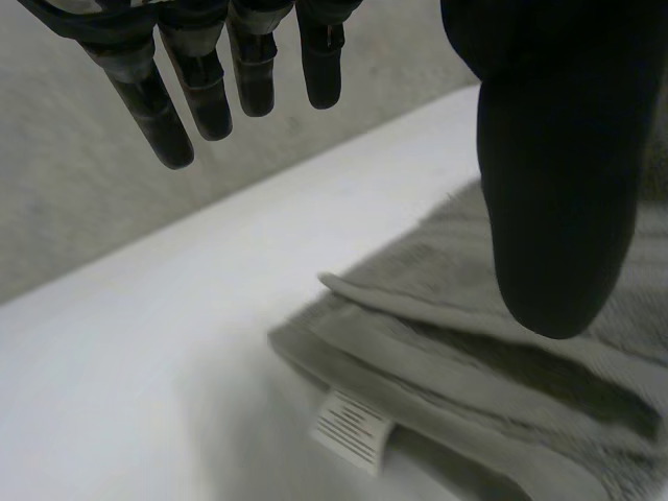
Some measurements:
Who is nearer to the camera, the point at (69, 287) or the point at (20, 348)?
the point at (20, 348)
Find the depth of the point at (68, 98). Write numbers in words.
fifty-six centimetres
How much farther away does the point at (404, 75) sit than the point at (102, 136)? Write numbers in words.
twenty-five centimetres
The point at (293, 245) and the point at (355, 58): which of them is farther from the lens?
the point at (355, 58)
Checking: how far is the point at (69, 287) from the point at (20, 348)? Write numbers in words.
thirteen centimetres
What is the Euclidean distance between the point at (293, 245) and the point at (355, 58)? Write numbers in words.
forty-six centimetres
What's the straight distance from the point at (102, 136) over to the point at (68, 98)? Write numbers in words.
six centimetres
